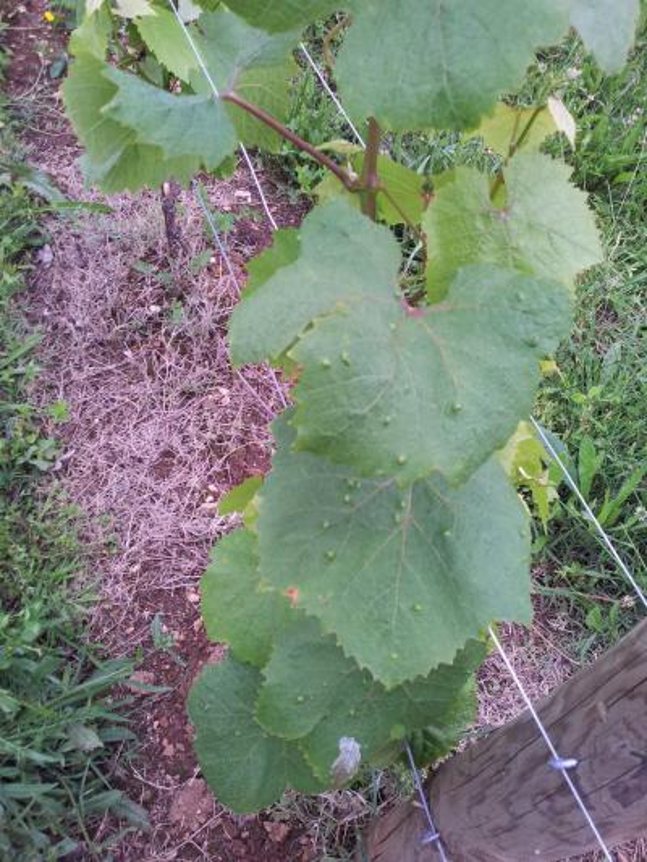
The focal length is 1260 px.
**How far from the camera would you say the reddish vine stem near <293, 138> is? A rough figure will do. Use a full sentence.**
Measured from the camera, the reddish vine stem near <293, 138> is 58 cm away.

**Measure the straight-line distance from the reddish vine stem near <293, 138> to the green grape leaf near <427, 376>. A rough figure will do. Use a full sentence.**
A straight line from the reddish vine stem near <293, 138> to the green grape leaf near <427, 376> would be 16 cm long.

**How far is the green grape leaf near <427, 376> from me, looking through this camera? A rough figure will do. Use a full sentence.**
The range from the camera to the green grape leaf near <427, 376> is 49 cm.

